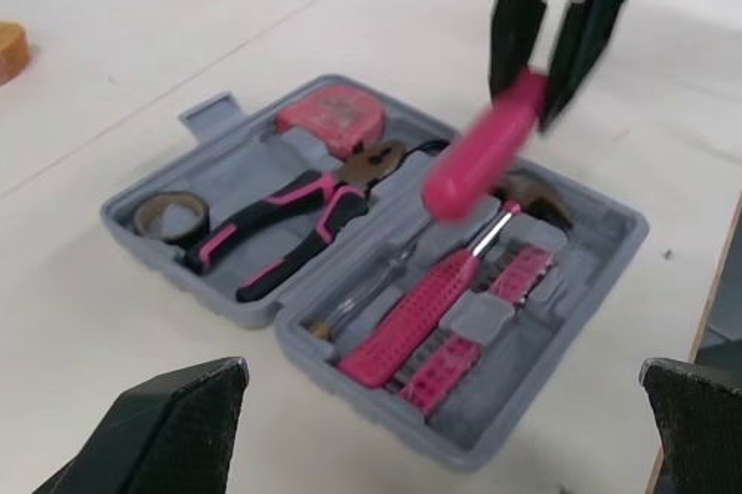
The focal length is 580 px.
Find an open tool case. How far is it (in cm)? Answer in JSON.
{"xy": [511, 392], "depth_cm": 27.3}
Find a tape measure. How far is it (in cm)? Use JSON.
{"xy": [326, 120], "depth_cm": 37.3}
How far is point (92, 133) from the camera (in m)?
0.38
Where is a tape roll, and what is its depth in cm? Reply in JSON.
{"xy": [165, 213], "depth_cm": 32.6}
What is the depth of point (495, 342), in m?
0.28
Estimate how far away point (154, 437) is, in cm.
6.7
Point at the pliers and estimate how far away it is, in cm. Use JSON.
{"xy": [307, 252], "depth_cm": 31.0}
